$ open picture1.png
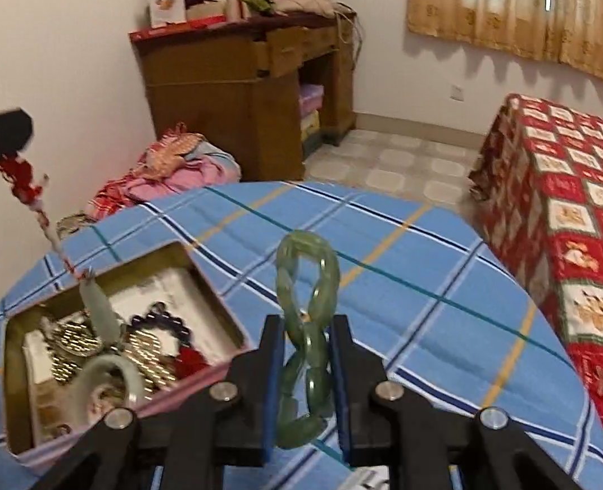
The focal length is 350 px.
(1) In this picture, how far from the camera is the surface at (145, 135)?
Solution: 53.6 inches
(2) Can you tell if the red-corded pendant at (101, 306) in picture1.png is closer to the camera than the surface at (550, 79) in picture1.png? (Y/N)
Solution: Y
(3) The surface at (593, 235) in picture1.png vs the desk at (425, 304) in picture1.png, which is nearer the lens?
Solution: the desk at (425, 304) in picture1.png
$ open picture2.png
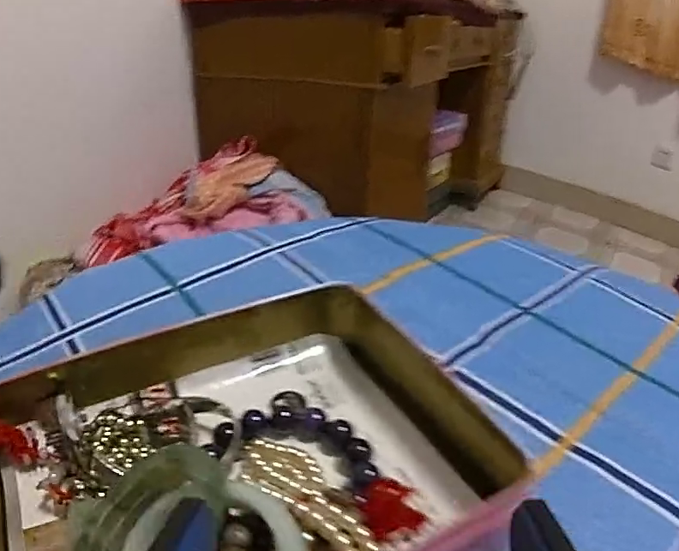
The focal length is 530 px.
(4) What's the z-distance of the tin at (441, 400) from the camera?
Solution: 8.4 inches
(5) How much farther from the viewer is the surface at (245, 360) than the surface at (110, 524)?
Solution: 4.0 inches
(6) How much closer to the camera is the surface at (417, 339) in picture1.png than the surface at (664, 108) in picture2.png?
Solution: 57.3 inches
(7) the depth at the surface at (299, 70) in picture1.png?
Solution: 67.5 inches
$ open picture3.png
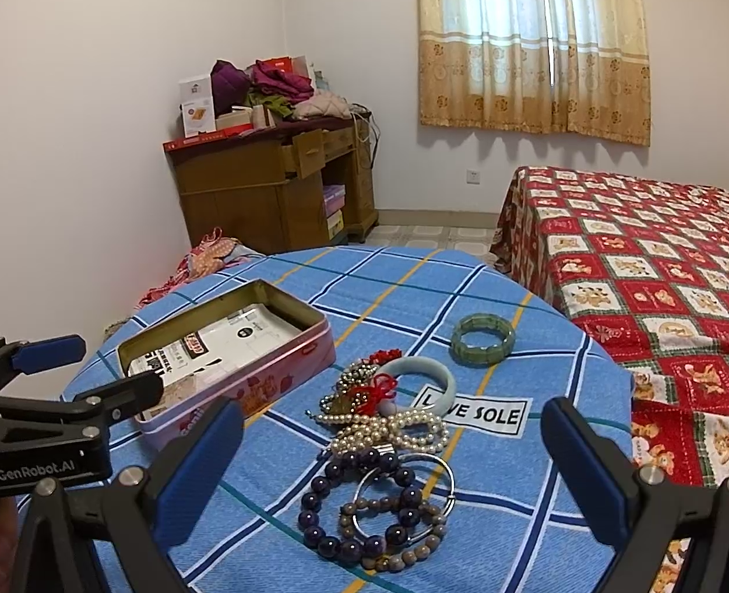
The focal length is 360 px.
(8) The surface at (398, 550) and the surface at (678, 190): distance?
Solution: 60.7 inches
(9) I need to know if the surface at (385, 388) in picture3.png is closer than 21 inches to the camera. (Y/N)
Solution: Y
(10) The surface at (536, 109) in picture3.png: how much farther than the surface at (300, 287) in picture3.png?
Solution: 49.3 inches
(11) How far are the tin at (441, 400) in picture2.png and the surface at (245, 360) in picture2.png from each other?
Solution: 4.2 inches
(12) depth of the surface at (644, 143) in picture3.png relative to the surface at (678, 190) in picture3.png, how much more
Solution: 24.0 inches
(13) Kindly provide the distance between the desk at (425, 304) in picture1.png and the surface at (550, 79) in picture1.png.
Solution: 81.1 inches
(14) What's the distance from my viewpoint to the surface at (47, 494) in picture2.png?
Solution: 7.7 inches
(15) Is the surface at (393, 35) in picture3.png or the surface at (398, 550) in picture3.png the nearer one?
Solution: the surface at (398, 550) in picture3.png
